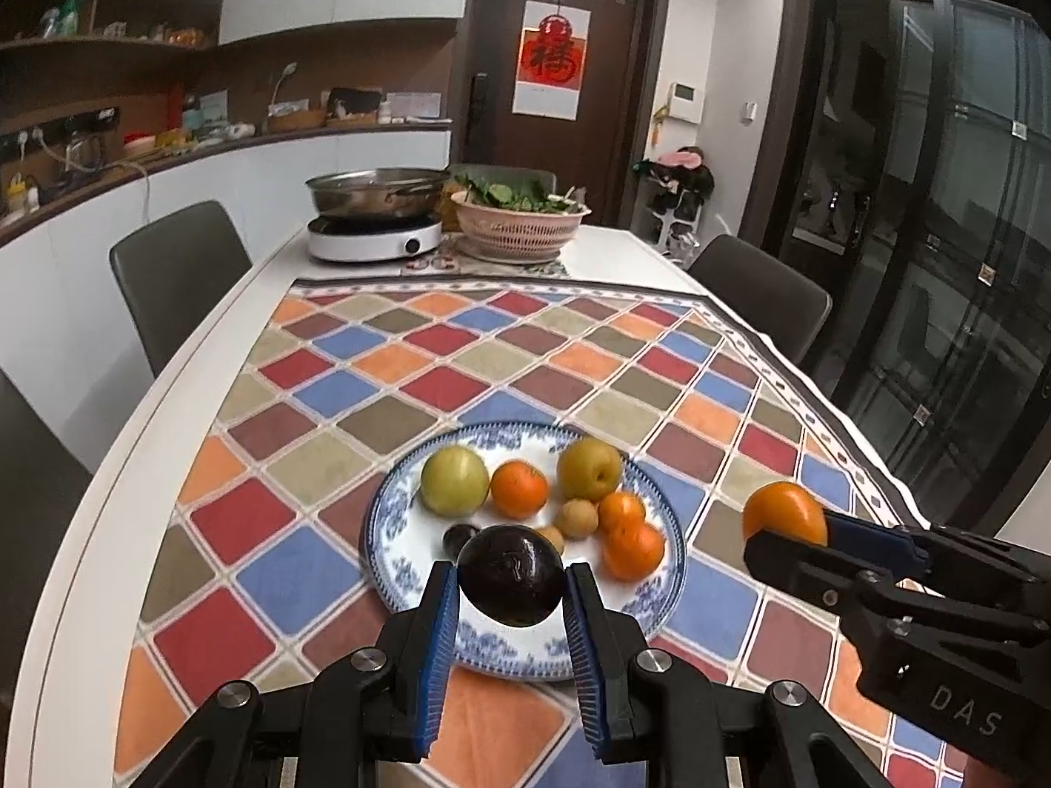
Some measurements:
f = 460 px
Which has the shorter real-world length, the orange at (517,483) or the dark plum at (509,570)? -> dark plum
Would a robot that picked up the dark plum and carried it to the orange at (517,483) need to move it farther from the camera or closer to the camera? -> farther
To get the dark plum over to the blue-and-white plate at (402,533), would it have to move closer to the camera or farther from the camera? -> farther
